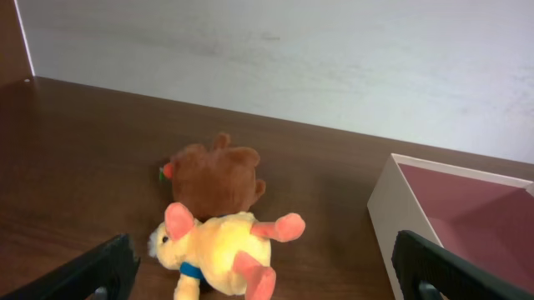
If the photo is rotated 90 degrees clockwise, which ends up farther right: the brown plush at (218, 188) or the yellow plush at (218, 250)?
The brown plush
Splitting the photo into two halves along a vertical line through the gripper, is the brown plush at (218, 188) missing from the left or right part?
Right
